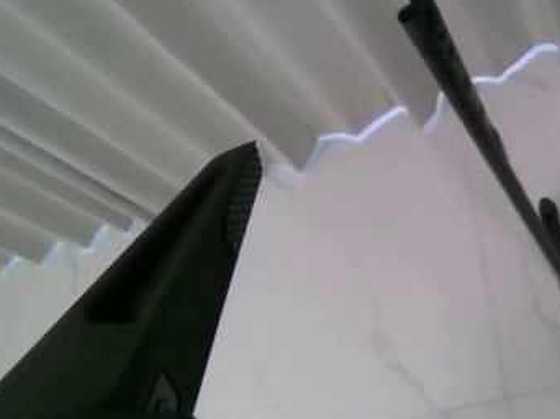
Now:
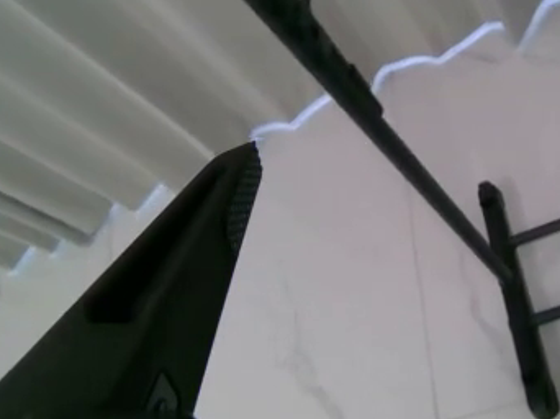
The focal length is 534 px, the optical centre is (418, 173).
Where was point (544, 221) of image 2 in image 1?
out of view
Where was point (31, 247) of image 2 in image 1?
[105, 225]
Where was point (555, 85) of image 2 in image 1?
out of view
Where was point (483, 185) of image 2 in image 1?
[543, 201]
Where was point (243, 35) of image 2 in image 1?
[327, 51]
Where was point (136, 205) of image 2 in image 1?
hidden
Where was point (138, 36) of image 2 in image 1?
[233, 48]
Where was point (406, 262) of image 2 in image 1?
[474, 262]
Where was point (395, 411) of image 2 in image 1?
[470, 387]
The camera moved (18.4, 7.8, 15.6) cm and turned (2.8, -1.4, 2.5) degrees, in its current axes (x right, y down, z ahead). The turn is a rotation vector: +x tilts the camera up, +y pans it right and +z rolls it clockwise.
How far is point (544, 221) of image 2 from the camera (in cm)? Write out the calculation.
In image 1: out of view, so can't triangulate
Depth ~ 92.2 cm
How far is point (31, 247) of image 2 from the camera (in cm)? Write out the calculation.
In image 1: (105, 225)
Lens distortion: small
With the camera's turn undone = (105, 225) rotated by (-2.8, 1.4, -2.5) degrees = (123, 264)
Shift in x = 123 - 31 = 92 px
Pixels from centre = 123 - 418 = -295 px
Depth = (focal length * move right - pixels from centre * move ahead) / shift = (534 * 18.4 - (-295) * 15.6) / 92 = (9825.6 - (-4602)) / 92 = 14427.6 / 92 = 156.8 cm
